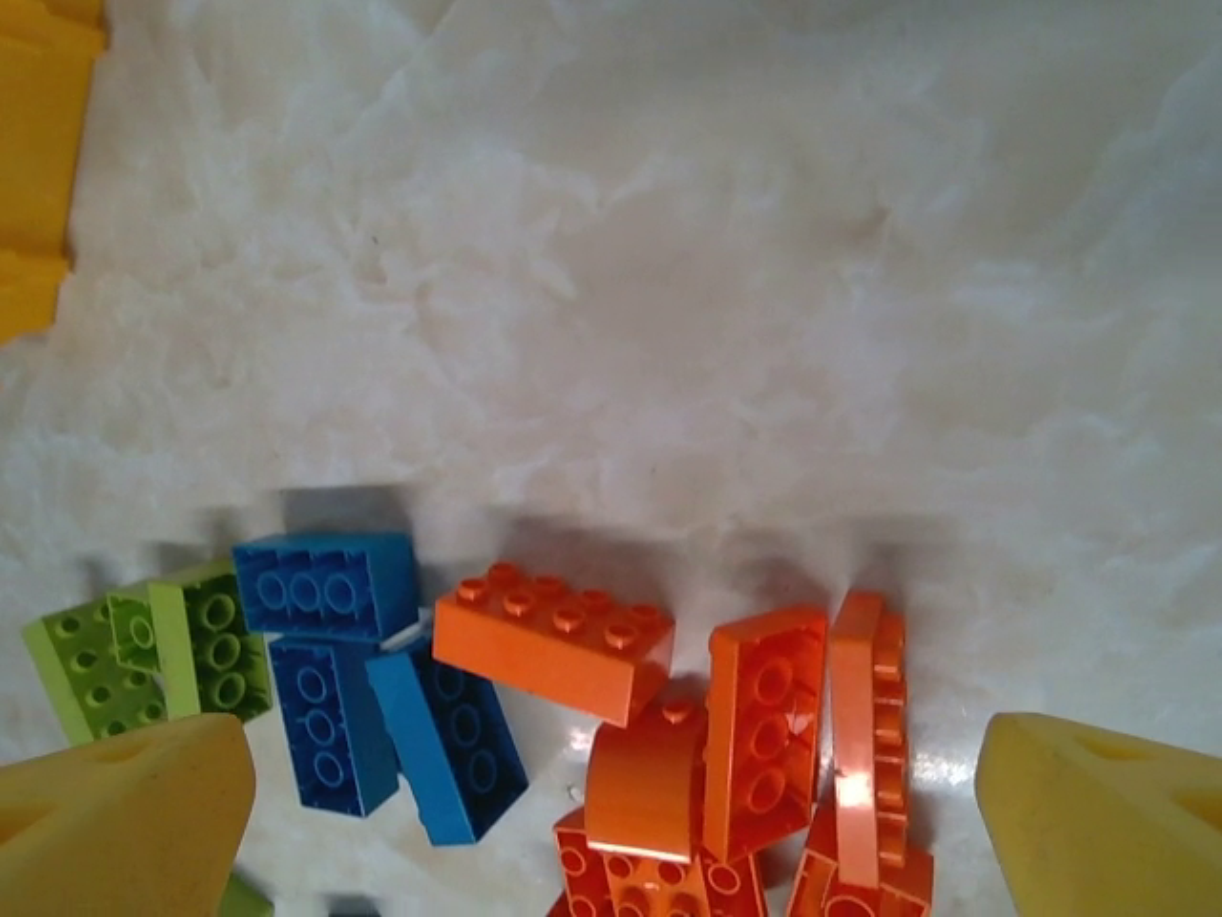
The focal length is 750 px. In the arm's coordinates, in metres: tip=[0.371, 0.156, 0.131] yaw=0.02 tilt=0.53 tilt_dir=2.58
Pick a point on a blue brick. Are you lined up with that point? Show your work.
Blue brick: at (443, 715)
Going straight down, the gripper lands at: (812, 532)
Gap right in the image ≈ -0.107 m
Gap up in the image ≈ -0.066 m
Image right, in the arm's axes = (cos(yaw), sin(yaw)) = (cos(0.02), sin(0.02)) = (1.000, 0.020)
Image up, in the arm's axes = (-sin(yaw), cos(yaw)) = (-0.020, 1.000)
Move = gap right · image right + gap up · image up = -0.107 · (1.000, 0.020) + (-0.066) · (-0.020, 1.000) = (-0.106, -0.068) m
Goal = tip + move = (0.371, 0.156) + (-0.106, -0.068) = (0.265, 0.088) m
Length of the move = √((-0.106)² + (-0.068)²) = 0.126 m
Lined up (within 0.02 m)? 0.126 ≥ 0.02, so no
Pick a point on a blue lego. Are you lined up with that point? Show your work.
Blue lego: at (346, 768)
Going straight down, the gripper lands at: (812, 532)
Gap right in the image ≈ -0.153 m
Gap up in the image ≈ -0.098 m
Image right, in the arm's axes = (cos(yaw), sin(yaw)) = (cos(0.02), sin(0.02)) = (1.000, 0.020)
Image up, in the arm's axes = (-sin(yaw), cos(yaw)) = (-0.020, 1.000)
Move = gap right · image right + gap up · image up = -0.153 · (1.000, 0.020) + (-0.098) · (-0.020, 1.000) = (-0.151, -0.101) m
Goal = tip + move = (0.371, 0.156) + (-0.151, -0.101) = (0.220, 0.055) m
Length of the move = √((-0.151)² + (-0.101)²) = 0.182 m
Lined up (within 0.02 m)? 0.182 ≥ 0.02, so no
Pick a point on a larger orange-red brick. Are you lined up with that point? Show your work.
Larger orange-red brick: at (583, 650)
Going straight down, the gripper lands at: (812, 532)
Gap right in the image ≈ -0.053 m
Gap up in the image ≈ -0.030 m
Image right, in the arm's axes = (cos(yaw), sin(yaw)) = (cos(0.02), sin(0.02)) = (1.000, 0.020)
Image up, in the arm's axes = (-sin(yaw), cos(yaw)) = (-0.020, 1.000)
Move = gap right · image right + gap up · image up = -0.053 · (1.000, 0.020) + (-0.030) · (-0.020, 1.000) = (-0.052, -0.031) m
Goal = tip + move = (0.371, 0.156) + (-0.052, -0.031) = (0.319, 0.125) m
Length of the move = √((-0.052)² + (-0.031)²) = 0.061 m
Lined up (within 0.02 m)? 0.061 ≥ 0.02, so no
